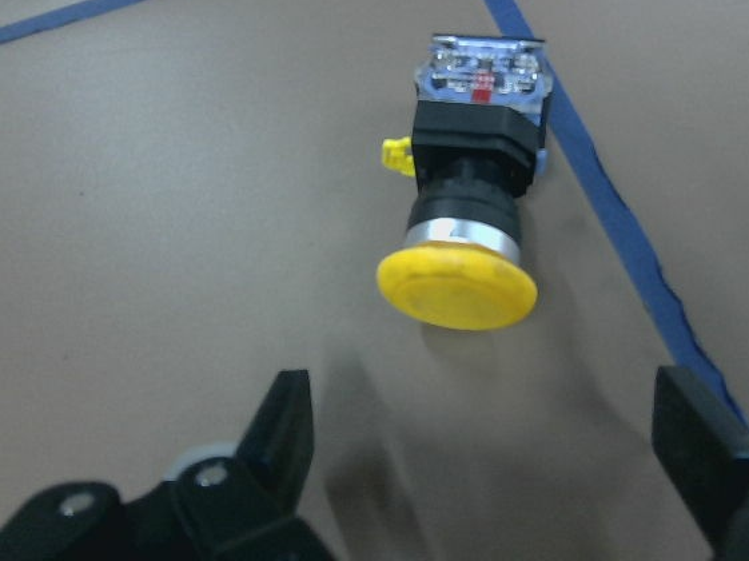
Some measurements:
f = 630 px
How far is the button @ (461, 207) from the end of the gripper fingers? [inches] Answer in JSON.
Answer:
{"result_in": 1.9}
